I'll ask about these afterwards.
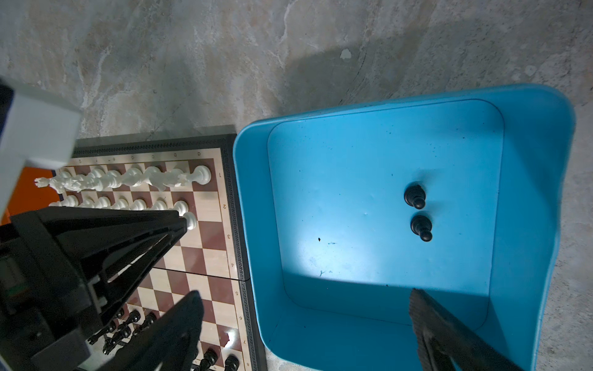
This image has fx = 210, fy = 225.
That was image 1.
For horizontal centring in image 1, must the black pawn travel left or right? left
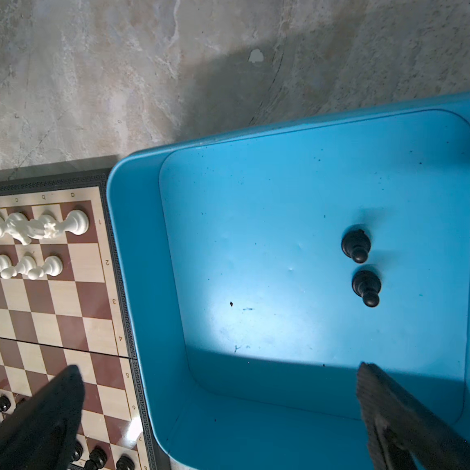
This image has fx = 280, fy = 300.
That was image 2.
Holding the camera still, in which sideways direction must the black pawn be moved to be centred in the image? left
